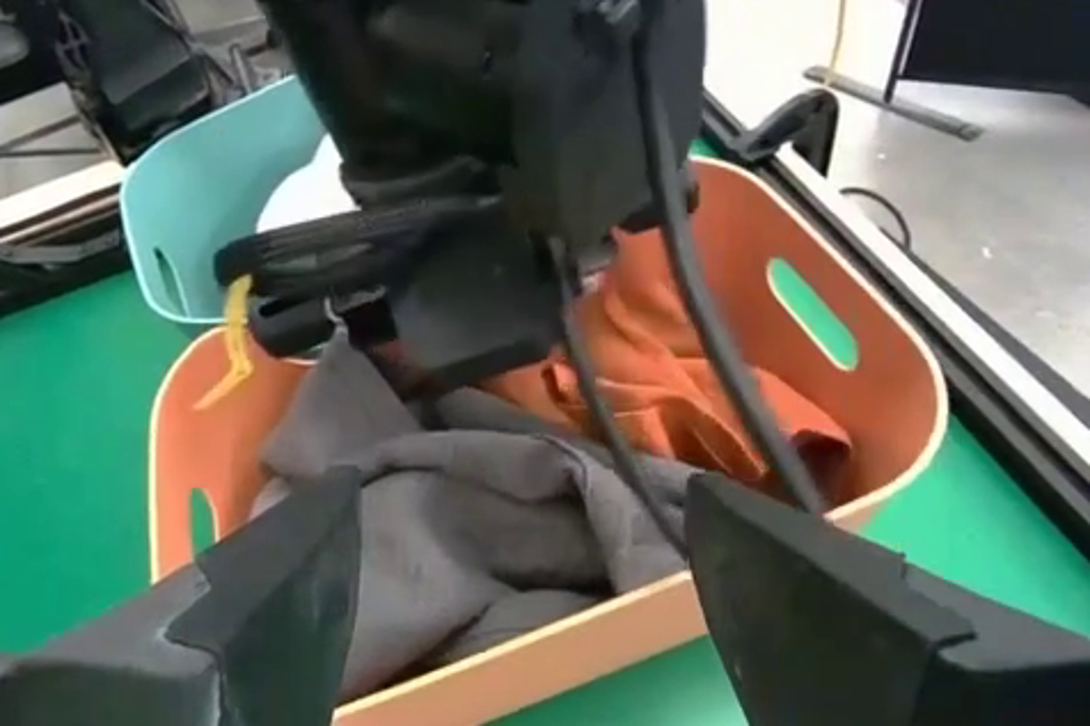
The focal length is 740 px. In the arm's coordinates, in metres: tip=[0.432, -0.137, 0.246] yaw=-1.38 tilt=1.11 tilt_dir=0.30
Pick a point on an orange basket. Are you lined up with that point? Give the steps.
Orange basket: pixel (862, 417)
Spot straight below the gripper: below the picture
Error right in the picture: about 0.116 m
Error up in the picture: about 0.124 m
Picture right, in the arm's axes = (cos(yaw), sin(yaw)) = (cos(-1.38), sin(-1.38)) = (0.190, -0.982)
Picture up, in the arm's axes = (-sin(yaw), cos(yaw)) = (0.982, 0.190)
Move = error right * picture right + error up * picture up = 0.116 * (0.190, -0.982) + 0.124 * (0.982, 0.190) = (0.144, -0.090) m
Goal = tip + move = (0.432, -0.137) + (0.144, -0.090) = (0.576, -0.227) m
Length of the move = sqrt(0.144^2 + (-0.090)^2) = 0.170 m
Lined up (within 0.02 m)? 0.170 >= 0.02, so no
